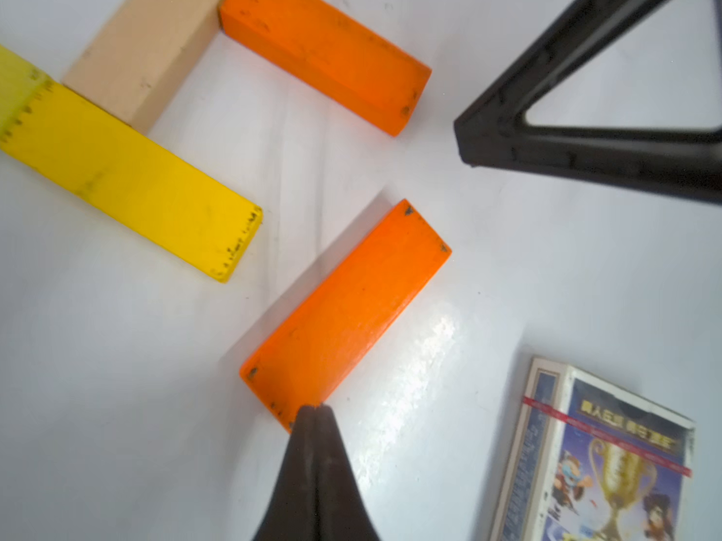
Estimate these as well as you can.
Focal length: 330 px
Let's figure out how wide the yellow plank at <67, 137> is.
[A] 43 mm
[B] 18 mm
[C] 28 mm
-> [C]
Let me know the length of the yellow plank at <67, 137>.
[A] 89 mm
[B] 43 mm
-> [A]
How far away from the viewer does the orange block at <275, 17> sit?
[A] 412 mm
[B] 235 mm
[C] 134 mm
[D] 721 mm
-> [C]
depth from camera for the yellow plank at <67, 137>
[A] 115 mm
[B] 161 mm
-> [A]
